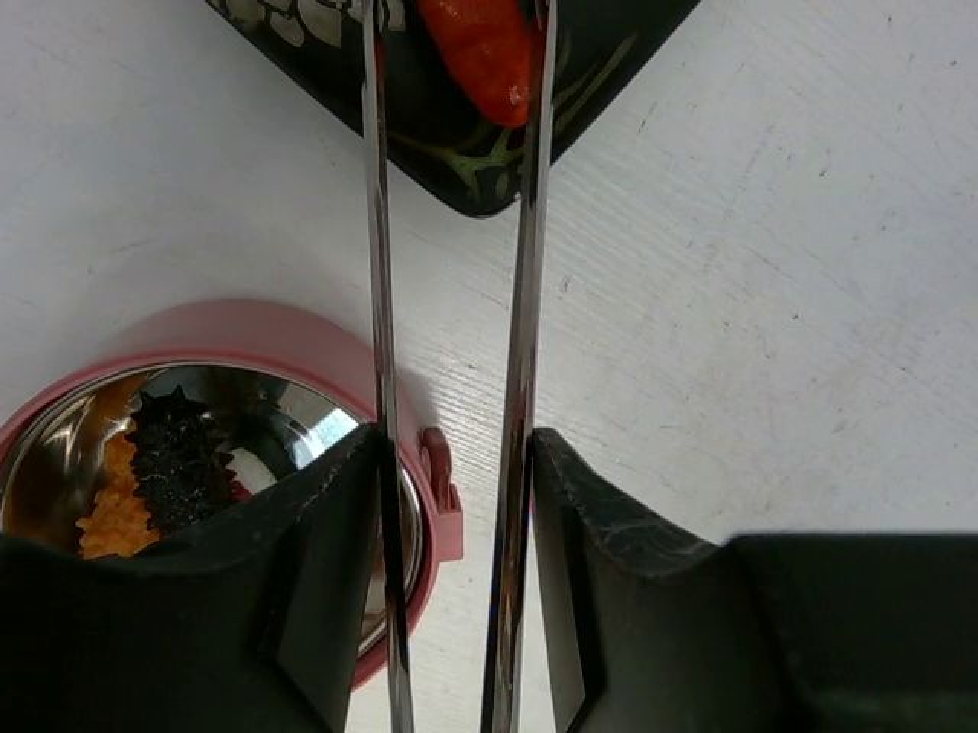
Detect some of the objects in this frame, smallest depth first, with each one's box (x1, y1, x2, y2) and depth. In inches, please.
red food piece: [417, 0, 532, 127], 7.2 in
pink bowl: [0, 299, 463, 687], 7.6 in
black spiky food piece: [127, 386, 234, 536], 7.7 in
black tray: [208, 0, 698, 217], 8.0 in
orange food piece: [76, 434, 160, 559], 8.3 in

